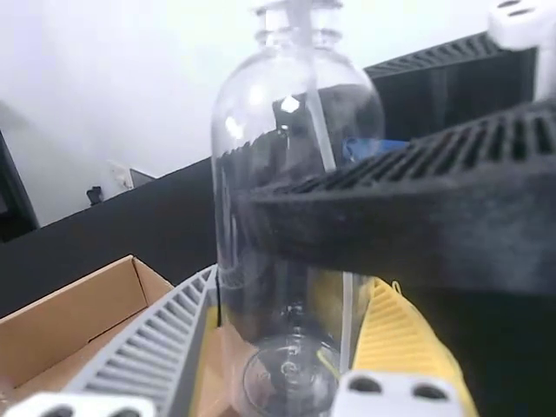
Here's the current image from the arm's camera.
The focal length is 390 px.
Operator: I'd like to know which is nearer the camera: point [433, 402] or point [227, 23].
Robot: point [433, 402]
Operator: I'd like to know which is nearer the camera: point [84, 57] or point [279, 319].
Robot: point [279, 319]
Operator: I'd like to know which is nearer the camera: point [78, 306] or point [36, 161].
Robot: point [78, 306]
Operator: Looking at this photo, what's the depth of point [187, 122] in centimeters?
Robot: approximately 103.8 centimetres
